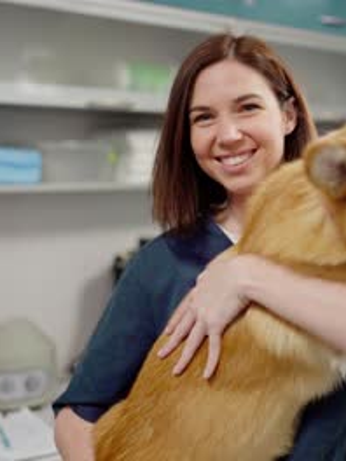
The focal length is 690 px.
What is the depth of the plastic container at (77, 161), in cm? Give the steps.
Opposite edges: (41, 160), (116, 160)
Physical size ~ 23.9 cm
Apparent size = 116 - 41 = 75 px
Distance from the camera = focal length * physical size / apparent size = 690 * 23.9 / 75 = 219.9 cm
